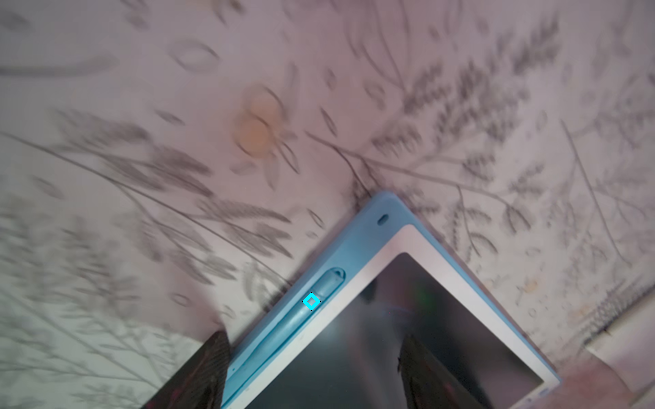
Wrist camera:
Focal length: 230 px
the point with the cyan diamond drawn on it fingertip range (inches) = 0.7
